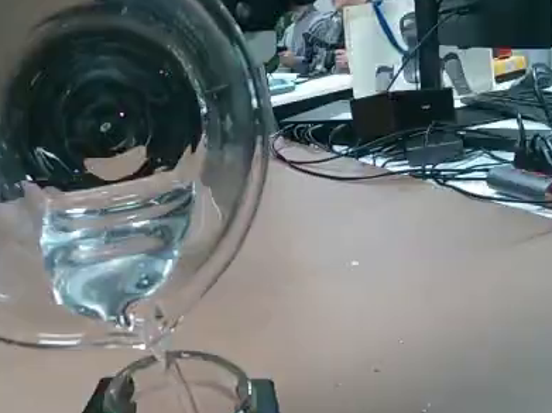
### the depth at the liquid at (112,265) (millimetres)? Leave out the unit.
190

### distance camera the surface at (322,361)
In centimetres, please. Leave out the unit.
42.4

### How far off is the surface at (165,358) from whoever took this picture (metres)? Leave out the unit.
0.153

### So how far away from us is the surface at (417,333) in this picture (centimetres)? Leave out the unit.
44.2

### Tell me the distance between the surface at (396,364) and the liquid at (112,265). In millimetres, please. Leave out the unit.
278

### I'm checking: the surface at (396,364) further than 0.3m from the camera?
yes

